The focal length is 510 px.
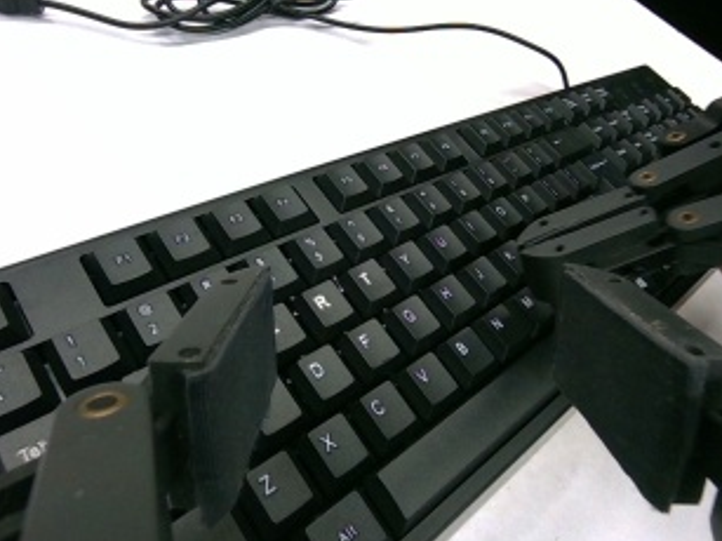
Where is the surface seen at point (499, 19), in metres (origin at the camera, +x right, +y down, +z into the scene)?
(0.103, -0.185, 0.371)

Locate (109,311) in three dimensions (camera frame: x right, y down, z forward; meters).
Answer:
(-0.071, 0.012, 0.146)

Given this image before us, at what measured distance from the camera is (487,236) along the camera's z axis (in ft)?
0.665

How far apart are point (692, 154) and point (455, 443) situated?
4.97 inches

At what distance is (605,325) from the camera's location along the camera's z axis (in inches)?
3.28

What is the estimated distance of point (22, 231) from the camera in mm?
172

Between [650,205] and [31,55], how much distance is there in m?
0.255

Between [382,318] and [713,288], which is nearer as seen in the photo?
[382,318]

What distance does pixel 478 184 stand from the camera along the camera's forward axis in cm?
22.1

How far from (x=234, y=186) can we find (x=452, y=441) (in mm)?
130

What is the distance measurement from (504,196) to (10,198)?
19.2 cm

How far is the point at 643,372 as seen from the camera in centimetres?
7.5

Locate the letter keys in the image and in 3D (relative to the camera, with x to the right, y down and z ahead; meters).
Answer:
[396, 252], at (0.013, -0.006, 0.184)

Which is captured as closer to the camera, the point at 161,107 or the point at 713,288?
the point at 161,107

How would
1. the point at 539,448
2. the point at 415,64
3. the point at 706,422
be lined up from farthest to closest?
1. the point at 415,64
2. the point at 539,448
3. the point at 706,422

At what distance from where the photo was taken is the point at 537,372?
0.175 meters

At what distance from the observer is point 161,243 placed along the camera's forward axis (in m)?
0.159

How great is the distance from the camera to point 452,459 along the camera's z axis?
5.84 inches
